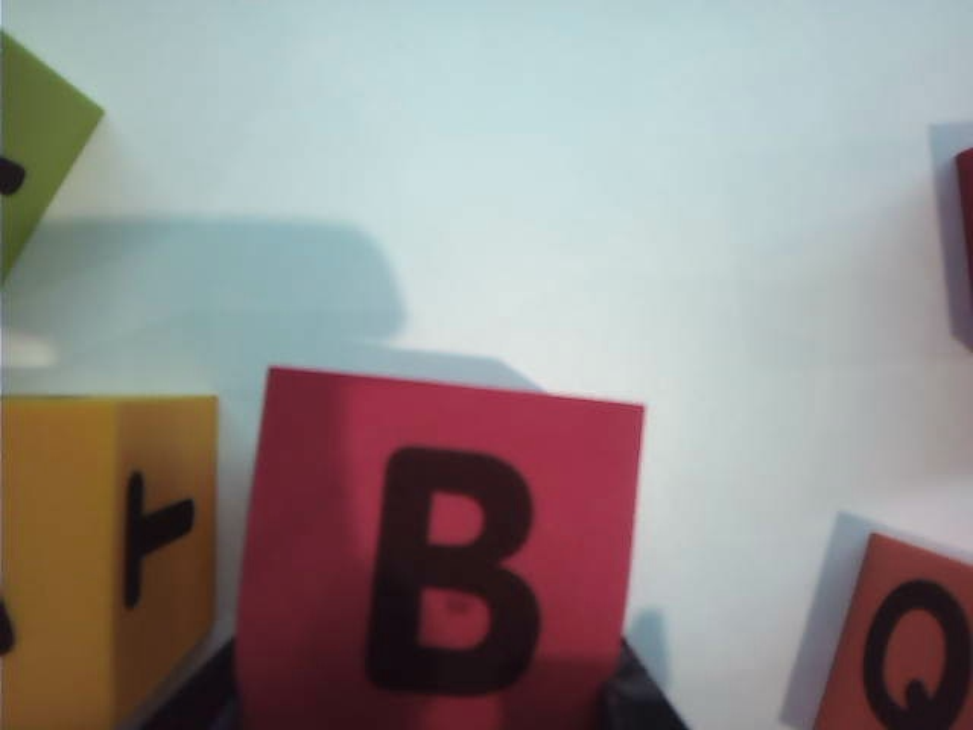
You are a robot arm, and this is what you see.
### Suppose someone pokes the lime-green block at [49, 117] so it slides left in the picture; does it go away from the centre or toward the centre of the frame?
away from the centre

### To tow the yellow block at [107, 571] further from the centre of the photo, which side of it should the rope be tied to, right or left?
left

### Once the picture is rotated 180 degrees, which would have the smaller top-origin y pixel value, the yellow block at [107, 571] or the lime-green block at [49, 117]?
the yellow block

